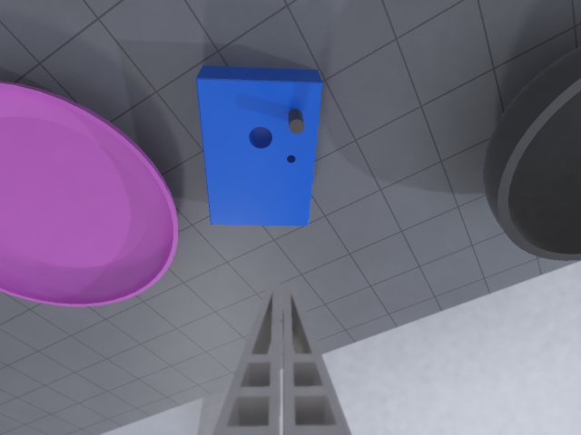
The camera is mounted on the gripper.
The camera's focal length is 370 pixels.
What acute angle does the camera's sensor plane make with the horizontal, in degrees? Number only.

36

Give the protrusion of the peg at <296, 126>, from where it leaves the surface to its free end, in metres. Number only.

0.012

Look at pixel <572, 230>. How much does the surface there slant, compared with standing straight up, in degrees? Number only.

14

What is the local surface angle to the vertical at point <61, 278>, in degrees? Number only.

67

